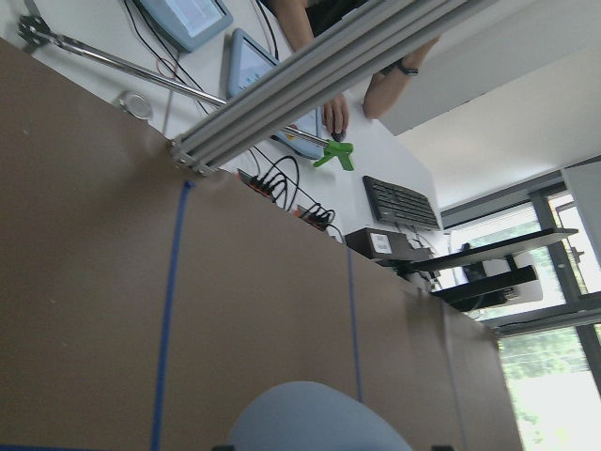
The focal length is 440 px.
Question: Identify the one closer to the camera: point (19, 384) or point (301, 253).
Answer: point (19, 384)

Question: What's the distance from my viewpoint to point (254, 221)?
Answer: 700 millimeters

Question: Roughly how far is point (355, 272) from point (334, 277) in the actual scene?
Answer: 75 millimeters

